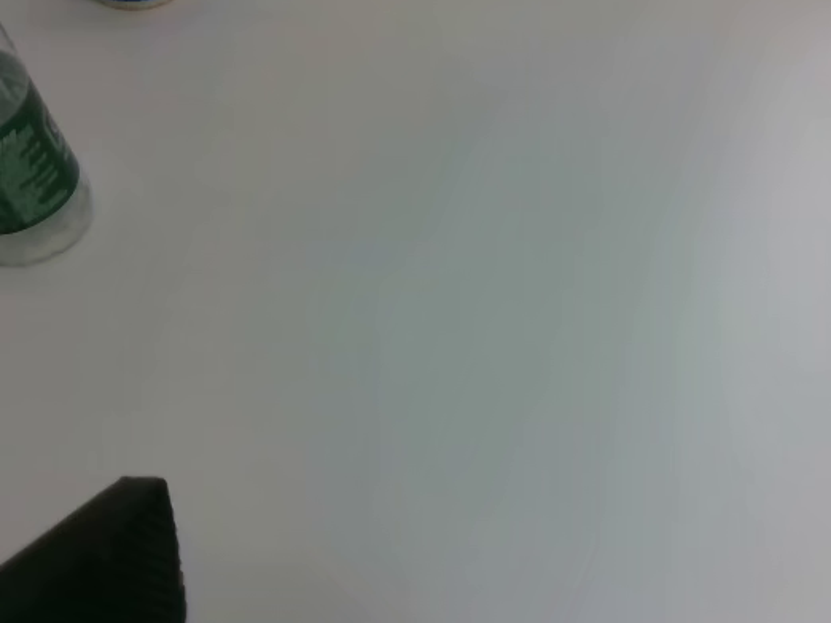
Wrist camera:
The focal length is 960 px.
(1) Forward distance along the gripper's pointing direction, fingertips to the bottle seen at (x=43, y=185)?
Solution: 279 mm
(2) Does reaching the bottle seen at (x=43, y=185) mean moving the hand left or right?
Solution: Left
